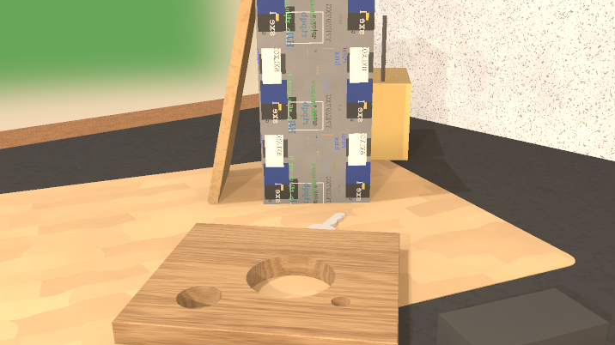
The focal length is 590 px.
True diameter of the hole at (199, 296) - 2.5 cm
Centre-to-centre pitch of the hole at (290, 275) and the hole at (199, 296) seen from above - 5.5 cm
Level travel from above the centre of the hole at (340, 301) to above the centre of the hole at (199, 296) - 7.8 cm
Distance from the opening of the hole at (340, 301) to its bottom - 0.5 cm
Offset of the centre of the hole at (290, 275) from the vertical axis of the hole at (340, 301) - 4.1 cm
